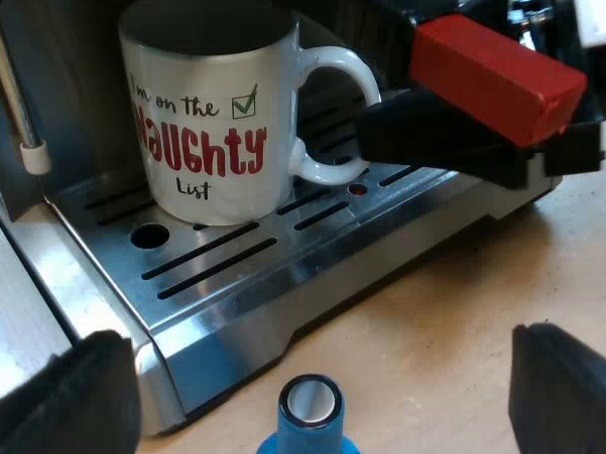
Q: depth from camera for the white mug at x=210, y=111
(in millimetres) Roughly is fine. Format: JSON
A: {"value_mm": 272}
Q: What's the z-distance of pixel x=149, y=69 from the camera? (in millimetres) Roughly is fine. Format: JSON
A: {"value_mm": 267}
Q: For this image, determine the depth of pixel x=362, y=209. (in millimetres) Roughly is fine. Format: JSON
A: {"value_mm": 331}
Q: How long would a straight line from the white mug at x=210, y=111 to pixel x=8, y=249 be? (in millimetres) Roughly is fine. Format: JSON
A: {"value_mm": 130}
Q: Is the distance from the camera to pixel x=317, y=176 greater than the distance to pixel x=602, y=15? Format: JSON
A: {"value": true}
